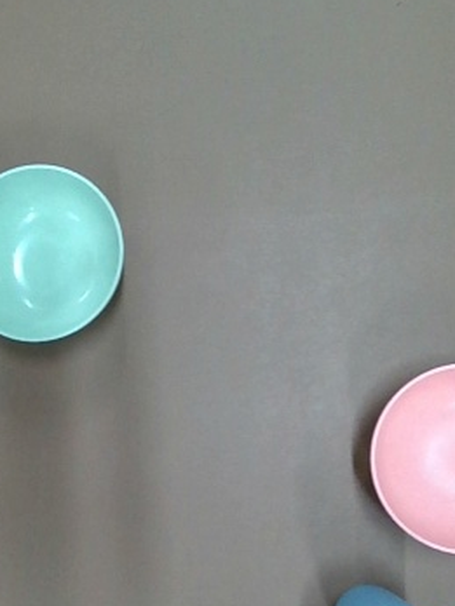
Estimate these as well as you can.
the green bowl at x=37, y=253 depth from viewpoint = 0.56 meters
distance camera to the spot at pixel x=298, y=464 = 0.54 meters
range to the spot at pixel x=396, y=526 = 0.53 meters
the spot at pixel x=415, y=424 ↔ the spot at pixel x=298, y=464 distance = 0.10 meters
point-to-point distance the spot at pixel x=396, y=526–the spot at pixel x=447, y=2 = 0.42 meters
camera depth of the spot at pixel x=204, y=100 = 0.58 meters
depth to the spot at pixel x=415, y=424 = 0.53 meters
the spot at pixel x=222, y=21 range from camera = 0.59 meters
